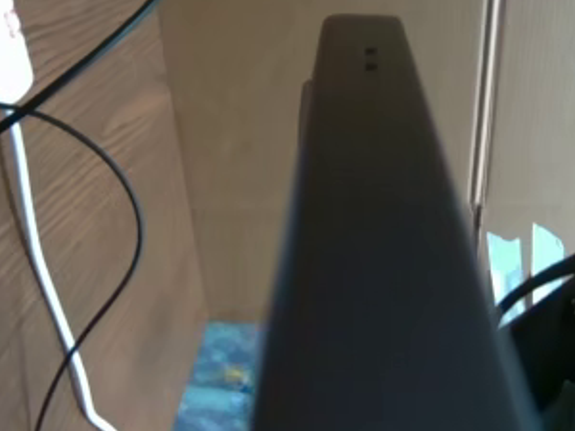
How much farther off is pixel x=175, y=104 than pixel x=131, y=142 (cm)? The gap is 17.9cm.
Pixel x=167, y=184 is how far from the camera (cm)? I'd say 86.5cm.
How far is pixel x=428, y=22 away from pixel x=188, y=259 (cm)? 48.1cm
What's the camera's distance to pixel x=69, y=58 (cm)? The depth is 58.4cm.
I'd like the distance from the camera to pixel x=188, y=259. (in cm) Looks like 94.9cm.
